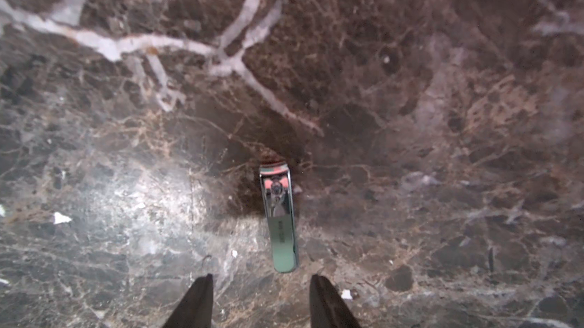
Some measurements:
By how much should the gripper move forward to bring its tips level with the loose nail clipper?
2.4 cm.

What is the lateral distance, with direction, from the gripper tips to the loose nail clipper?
Right by 0.9 cm.

